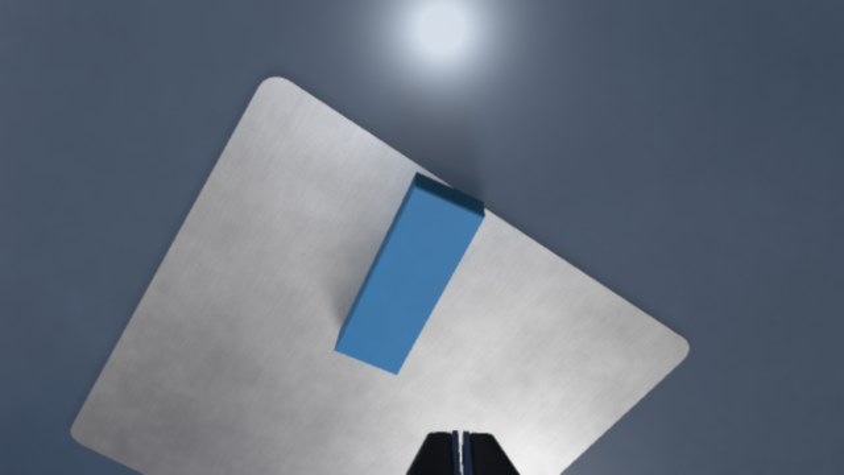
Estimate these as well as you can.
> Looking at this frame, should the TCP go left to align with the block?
yes
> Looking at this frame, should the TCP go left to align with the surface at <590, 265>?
no
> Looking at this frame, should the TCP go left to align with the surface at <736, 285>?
no
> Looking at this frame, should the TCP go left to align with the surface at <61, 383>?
yes
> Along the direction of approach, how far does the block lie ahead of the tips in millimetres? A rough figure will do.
around 170 millimeters
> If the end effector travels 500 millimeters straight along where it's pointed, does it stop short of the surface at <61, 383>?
no
